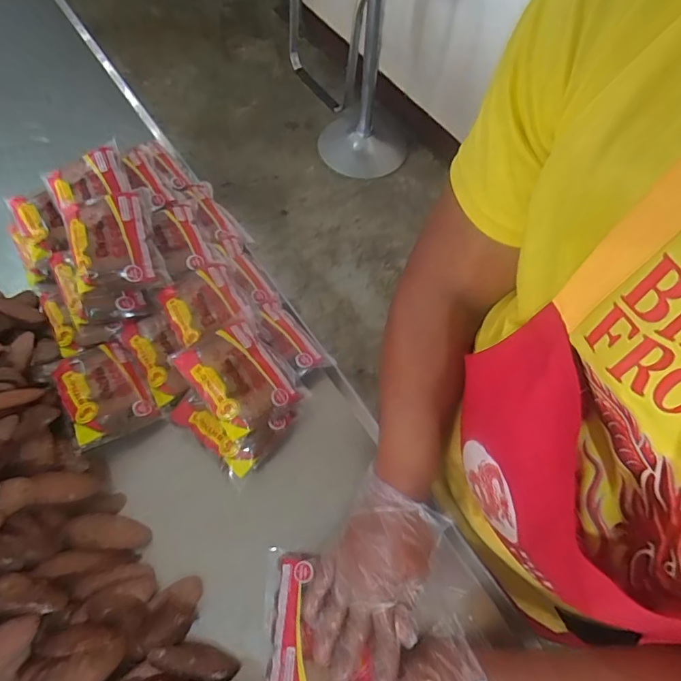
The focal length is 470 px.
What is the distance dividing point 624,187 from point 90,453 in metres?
0.608

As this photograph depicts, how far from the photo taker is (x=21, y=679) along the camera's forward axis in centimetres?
45.4

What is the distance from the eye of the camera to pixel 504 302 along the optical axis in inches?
17.15

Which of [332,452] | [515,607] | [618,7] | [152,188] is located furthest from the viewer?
[332,452]

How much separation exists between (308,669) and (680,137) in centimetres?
55.4

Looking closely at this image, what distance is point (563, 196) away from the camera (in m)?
0.265

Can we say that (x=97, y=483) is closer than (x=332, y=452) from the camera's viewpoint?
Yes

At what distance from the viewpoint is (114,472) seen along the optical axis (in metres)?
0.597

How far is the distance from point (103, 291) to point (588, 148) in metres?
0.572

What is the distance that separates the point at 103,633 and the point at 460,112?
6.792 ft

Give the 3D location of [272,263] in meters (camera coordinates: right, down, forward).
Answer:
(-0.256, -0.290, 1.769)

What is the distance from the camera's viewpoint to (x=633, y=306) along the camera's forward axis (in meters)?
0.240

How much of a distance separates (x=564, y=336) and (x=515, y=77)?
0.163 meters

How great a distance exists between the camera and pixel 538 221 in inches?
11.49

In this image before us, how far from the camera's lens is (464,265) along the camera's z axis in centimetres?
41.1

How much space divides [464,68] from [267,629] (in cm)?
197.5

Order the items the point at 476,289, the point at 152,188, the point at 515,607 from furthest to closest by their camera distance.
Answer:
the point at 152,188 > the point at 515,607 > the point at 476,289

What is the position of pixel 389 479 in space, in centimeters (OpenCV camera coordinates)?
(5.4, 15.4, 51.8)

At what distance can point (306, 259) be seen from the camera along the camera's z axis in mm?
1803

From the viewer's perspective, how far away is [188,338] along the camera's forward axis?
60.7cm

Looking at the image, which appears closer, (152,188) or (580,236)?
(580,236)

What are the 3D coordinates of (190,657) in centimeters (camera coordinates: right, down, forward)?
(-16.1, 34.1, 50.3)
